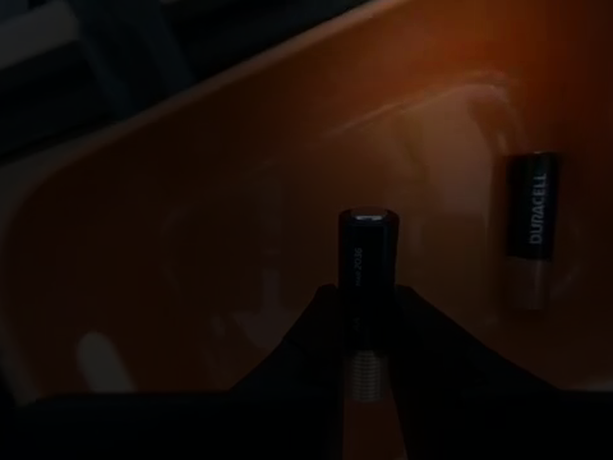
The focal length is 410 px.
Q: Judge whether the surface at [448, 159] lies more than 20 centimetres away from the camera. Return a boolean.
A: False
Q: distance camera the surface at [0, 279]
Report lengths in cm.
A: About 8.6 centimetres.
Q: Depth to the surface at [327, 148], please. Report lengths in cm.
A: About 13.4 centimetres.
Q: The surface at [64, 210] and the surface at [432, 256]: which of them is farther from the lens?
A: The surface at [432, 256].
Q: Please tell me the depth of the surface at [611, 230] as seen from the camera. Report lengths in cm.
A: About 11.8 centimetres.
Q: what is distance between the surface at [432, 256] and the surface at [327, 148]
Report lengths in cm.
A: About 5.0 centimetres.
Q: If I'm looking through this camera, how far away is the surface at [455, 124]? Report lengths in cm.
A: About 13.1 centimetres.
